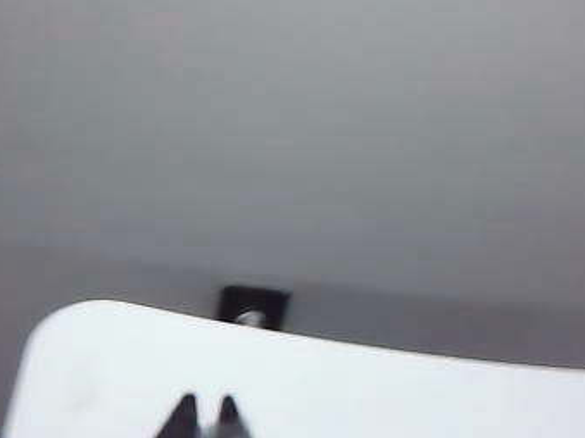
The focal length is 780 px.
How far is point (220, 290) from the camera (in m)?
1.04
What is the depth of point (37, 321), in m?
1.08
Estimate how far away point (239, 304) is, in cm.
104.6
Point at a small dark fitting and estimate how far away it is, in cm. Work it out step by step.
Position in the image: (252, 304)
Endpoints: (217, 299), (285, 311)
Size in the image = √((285 - 217)² + (311 - 299)²) = 69 px
Actual size ≈ 9.3 cm
Distance from the camera = focal length × actual size / size in the image = 780 × 9.3 / 69 = 105.1 cm
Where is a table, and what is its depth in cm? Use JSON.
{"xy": [489, 437], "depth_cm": 53.2}
